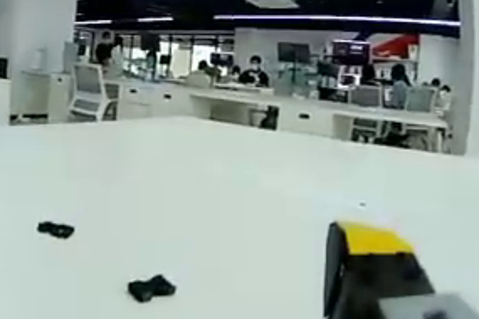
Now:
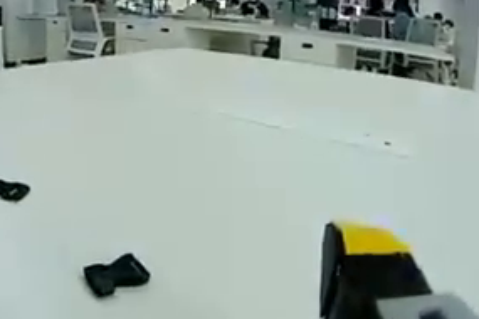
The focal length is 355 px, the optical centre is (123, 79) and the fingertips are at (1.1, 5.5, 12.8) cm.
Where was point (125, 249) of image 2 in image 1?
[156, 271]
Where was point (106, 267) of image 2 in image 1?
[145, 283]
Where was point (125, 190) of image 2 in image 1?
[148, 234]
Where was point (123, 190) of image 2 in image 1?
[147, 234]
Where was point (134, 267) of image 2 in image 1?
[163, 283]
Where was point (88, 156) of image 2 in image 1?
[114, 208]
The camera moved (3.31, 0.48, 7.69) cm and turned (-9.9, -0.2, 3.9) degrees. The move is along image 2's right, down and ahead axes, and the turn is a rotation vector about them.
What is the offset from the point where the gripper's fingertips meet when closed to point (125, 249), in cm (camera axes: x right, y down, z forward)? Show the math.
In image 1: (156, 271)
Lens distortion: too large to triangulate
Estimated depth ≈ 19.3 cm
Right of the camera ≈ 0.1 cm
Down from the camera ≈ 10.0 cm
From the fingertips = (right, down, depth) - fingertips = (0.1, 10.0, 19.3) - (1.1, 5.5, 12.8) = (-1.0, 4.5, 6.5) cm
Would the fingertips close on that exact spot? no
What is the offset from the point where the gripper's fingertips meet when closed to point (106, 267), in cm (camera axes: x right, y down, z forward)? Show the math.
In image 1: (145, 283)
Lens distortion: too large to triangulate
Estimated depth ≈ 16.7 cm
Right of the camera ≈ -0.9 cm
Down from the camera ≈ 9.8 cm
From the fingertips = (right, down, depth) - fingertips = (-0.9, 9.8, 16.7) - (1.1, 5.5, 12.8) = (-2.0, 4.3, 3.9) cm
Would the fingertips close on that exact spot? no
